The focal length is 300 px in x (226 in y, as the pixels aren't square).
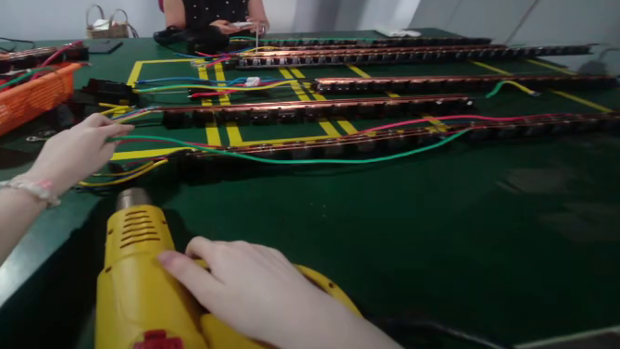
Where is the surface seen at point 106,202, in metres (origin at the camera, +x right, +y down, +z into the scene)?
(-0.254, 0.050, 0.350)

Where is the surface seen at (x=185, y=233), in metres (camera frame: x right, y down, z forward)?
(-0.141, 0.088, 0.343)

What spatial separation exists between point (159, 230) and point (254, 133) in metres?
0.29

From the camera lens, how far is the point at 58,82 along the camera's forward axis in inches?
17.74

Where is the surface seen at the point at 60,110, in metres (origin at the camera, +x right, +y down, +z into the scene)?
(-0.426, -0.135, 0.419)

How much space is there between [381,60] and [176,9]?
829 mm

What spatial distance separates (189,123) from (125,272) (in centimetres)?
34.7

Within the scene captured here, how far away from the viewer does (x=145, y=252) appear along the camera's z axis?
0.812 feet

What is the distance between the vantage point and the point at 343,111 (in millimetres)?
574

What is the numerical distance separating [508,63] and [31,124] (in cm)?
123.9

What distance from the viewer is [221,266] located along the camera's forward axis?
244 millimetres

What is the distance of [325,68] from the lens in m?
0.79

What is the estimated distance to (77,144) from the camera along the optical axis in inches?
10.86

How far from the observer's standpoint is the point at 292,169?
1.400 feet

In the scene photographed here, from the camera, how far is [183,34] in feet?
2.40

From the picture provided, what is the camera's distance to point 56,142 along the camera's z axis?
273mm
